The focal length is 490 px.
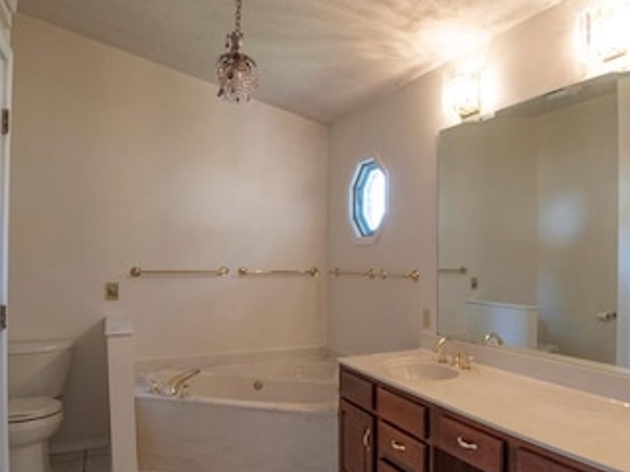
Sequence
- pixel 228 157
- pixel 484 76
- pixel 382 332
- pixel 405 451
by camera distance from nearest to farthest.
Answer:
pixel 405 451 < pixel 484 76 < pixel 382 332 < pixel 228 157

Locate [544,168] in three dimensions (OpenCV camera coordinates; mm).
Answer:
(1000, -295, 1976)

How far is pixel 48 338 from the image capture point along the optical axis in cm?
351

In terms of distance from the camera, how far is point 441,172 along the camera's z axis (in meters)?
2.68

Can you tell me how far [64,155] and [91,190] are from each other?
10.0 inches

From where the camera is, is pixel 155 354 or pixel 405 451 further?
pixel 155 354

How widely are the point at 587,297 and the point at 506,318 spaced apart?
50cm

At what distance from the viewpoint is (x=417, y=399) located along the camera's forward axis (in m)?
1.87

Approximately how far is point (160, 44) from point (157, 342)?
1950 mm

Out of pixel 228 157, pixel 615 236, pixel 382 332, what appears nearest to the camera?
pixel 615 236

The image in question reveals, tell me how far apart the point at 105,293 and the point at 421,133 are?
2327mm

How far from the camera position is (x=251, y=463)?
2.83 meters

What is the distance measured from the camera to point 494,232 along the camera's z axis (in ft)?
7.55

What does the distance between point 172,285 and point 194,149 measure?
3.22ft

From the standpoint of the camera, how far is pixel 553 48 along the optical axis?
194cm

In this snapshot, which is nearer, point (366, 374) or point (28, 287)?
point (366, 374)

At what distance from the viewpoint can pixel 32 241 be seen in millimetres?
3560

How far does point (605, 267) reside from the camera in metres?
1.64

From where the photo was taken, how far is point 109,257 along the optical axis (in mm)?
3669

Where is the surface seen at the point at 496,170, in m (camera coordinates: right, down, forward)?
(0.91, -0.32, 2.31)

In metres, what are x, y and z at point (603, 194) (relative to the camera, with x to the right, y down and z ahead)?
(1.09, -0.16, 1.66)

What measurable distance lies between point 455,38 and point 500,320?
143 centimetres
